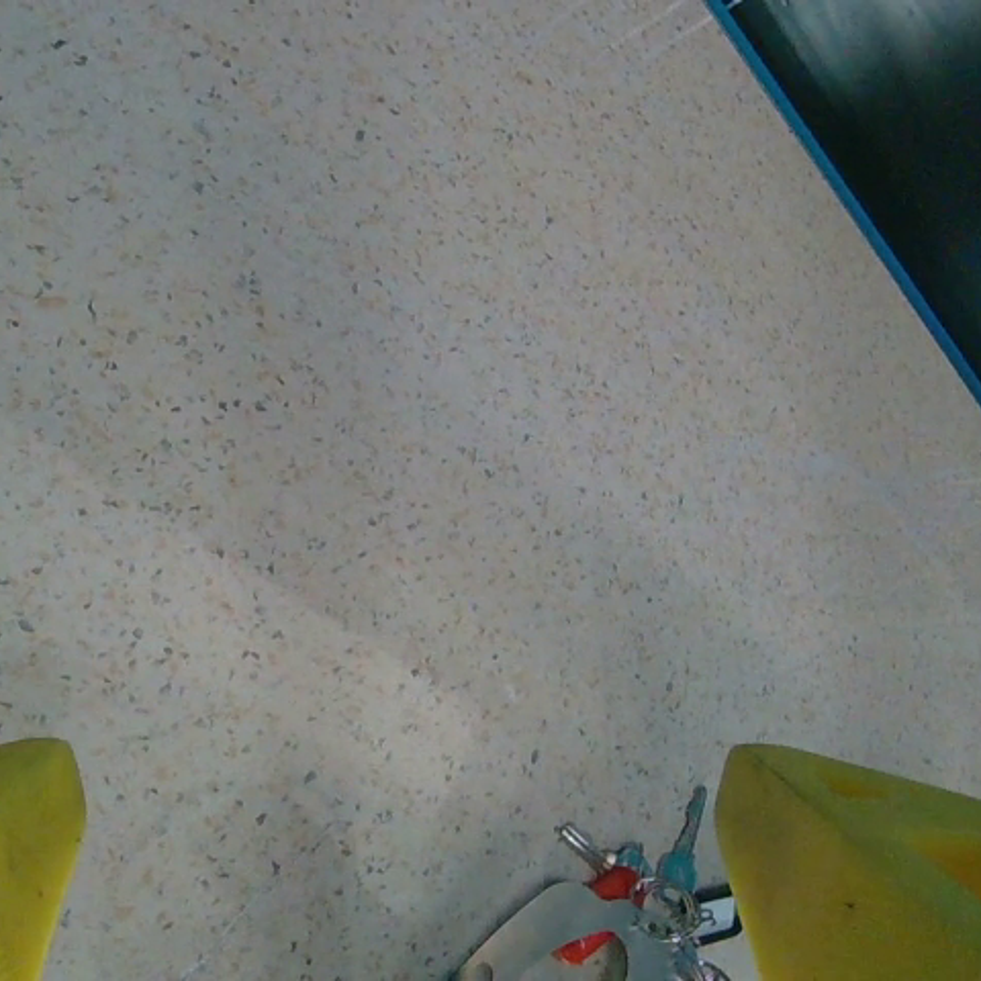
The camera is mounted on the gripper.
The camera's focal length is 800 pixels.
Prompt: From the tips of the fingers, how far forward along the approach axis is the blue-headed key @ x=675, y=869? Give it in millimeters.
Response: 157 millimeters

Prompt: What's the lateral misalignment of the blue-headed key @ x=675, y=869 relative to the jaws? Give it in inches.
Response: Right: 4.6 inches

